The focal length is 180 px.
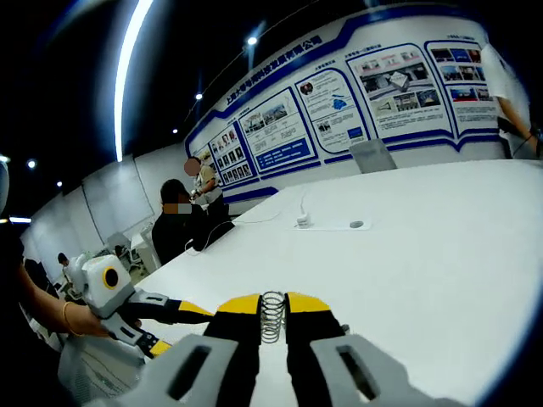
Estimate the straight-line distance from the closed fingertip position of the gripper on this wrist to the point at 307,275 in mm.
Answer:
246

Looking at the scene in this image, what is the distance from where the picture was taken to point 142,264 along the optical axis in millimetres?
3007

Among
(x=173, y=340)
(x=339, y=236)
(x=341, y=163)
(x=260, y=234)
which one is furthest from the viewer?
(x=341, y=163)

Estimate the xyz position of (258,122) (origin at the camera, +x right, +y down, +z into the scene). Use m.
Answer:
(-0.262, -1.399, 2.611)

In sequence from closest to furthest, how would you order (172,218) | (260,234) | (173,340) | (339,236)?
1. (173,340)
2. (339,236)
3. (260,234)
4. (172,218)

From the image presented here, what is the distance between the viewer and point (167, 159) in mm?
4148

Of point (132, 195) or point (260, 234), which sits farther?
point (132, 195)

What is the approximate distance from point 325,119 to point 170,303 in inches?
91.11

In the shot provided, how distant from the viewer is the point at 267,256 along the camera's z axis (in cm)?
48.9

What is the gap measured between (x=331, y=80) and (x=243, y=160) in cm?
211.8

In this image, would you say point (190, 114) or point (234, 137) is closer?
point (234, 137)

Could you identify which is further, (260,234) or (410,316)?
(260,234)

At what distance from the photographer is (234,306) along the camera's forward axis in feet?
0.267

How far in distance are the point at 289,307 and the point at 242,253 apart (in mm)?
490

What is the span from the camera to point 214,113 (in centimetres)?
311.6

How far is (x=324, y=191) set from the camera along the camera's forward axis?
897mm

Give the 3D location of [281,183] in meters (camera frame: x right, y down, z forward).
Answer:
(0.109, -0.440, 2.974)

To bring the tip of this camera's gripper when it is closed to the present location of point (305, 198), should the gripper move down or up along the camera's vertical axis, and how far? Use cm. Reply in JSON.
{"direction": "up", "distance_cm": 11.7}

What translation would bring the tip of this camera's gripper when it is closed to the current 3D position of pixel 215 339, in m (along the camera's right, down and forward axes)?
(-0.026, -0.013, -0.074)

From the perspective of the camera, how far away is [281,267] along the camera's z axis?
0.415 meters

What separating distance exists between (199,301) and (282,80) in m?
2.615

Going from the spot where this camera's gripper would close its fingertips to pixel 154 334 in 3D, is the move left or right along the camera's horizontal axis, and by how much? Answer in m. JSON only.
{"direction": "left", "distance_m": 0.284}

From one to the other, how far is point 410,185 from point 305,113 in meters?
1.930

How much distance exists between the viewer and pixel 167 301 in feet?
0.616

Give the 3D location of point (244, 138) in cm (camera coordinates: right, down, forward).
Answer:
(-53.0, -126.0, 295.3)

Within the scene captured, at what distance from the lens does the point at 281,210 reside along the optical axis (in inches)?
33.07

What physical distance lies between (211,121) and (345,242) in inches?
148.39
